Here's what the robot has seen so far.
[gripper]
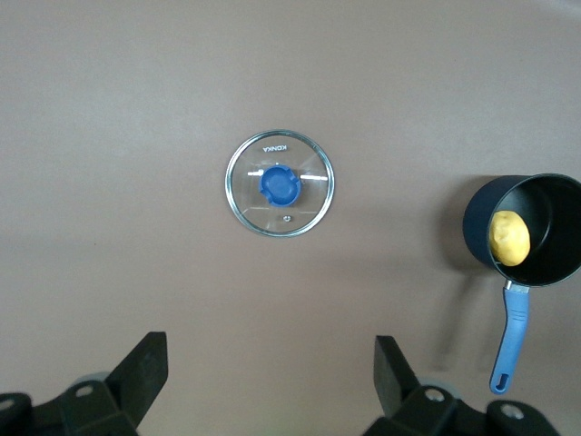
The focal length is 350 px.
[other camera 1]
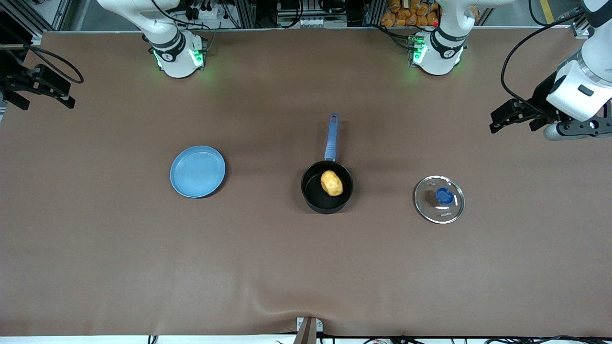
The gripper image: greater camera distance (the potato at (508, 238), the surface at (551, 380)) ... The surface at (551, 380)
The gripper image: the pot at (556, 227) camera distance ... 57.5 centimetres
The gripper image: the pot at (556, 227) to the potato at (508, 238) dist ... 11.5 centimetres
